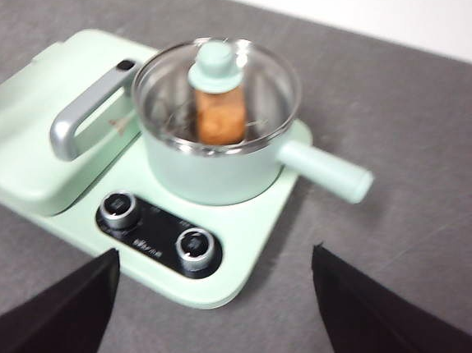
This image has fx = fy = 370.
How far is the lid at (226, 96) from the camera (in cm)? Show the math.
Physical size ≈ 15.6 cm
Edge pixels: (133, 96), (300, 96)
Size in pixels = 300 − 133 = 167 px
Distance from the camera = focal length × physical size ÷ size in pixels = 370 × 15.6 ÷ 167 = 34.6 cm
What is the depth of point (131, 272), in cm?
33.8
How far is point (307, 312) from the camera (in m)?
0.369
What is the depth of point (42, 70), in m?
0.461
